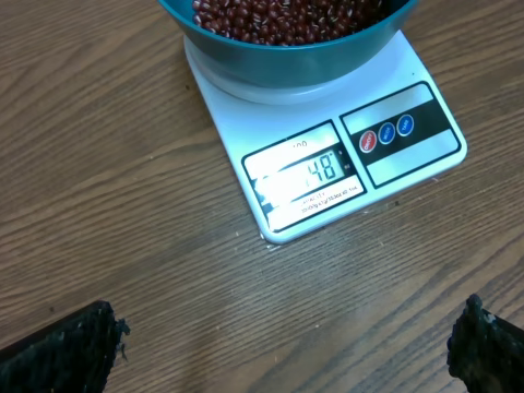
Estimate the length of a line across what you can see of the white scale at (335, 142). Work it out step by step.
Real size ~ 15.0 cm
Edge pixels: (224, 146), (420, 61)
Size in pixels = sqrt((420 - 224)**2 + (146 - 61)**2) = 214 px
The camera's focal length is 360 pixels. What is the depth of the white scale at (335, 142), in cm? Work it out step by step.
Depth = focal length * real size / size in pixels = 360 * 15.0 / 214 = 25.2 cm
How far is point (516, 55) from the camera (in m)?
0.28
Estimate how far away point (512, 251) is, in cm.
23.4
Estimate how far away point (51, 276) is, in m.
0.24
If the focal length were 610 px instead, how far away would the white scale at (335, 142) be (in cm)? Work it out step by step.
Depth = focal length * real size / size in pixels = 610 * 15.0 / 214 = 42.8 cm
